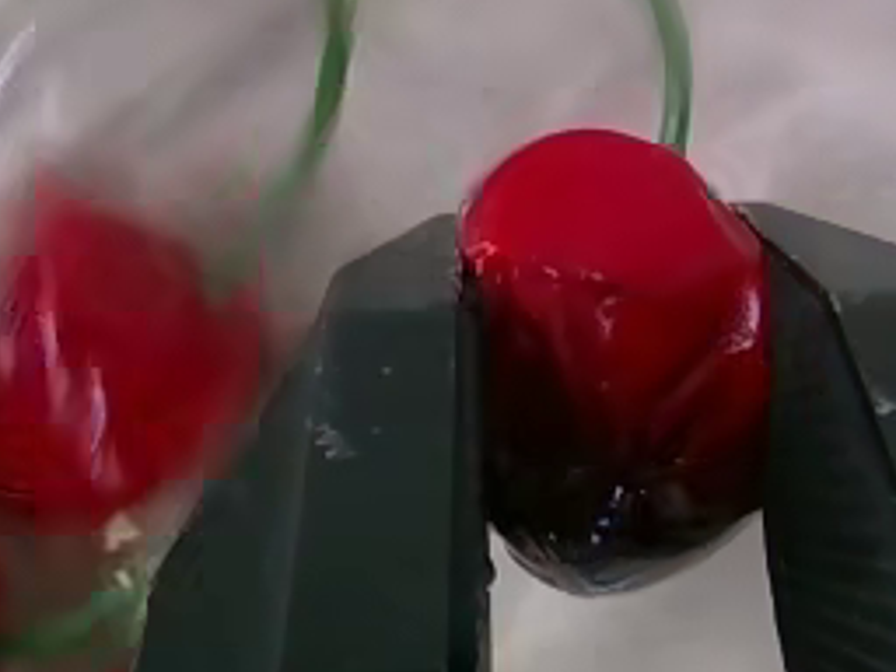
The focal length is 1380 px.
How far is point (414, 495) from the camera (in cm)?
6.6
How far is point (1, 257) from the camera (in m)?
0.14
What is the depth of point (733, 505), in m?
0.09
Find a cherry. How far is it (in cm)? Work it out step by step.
Location: (610, 372)
Opposite edges: (600, 130), (649, 579)
Size in pixels = √((649 − 600)² + (579 − 130)²) = 452 px
Physical size ≈ 2.9 cm
Distance from the camera = focal length × physical size ÷ size in pixels = 1380 × 2.9 ÷ 452 = 8.9 cm
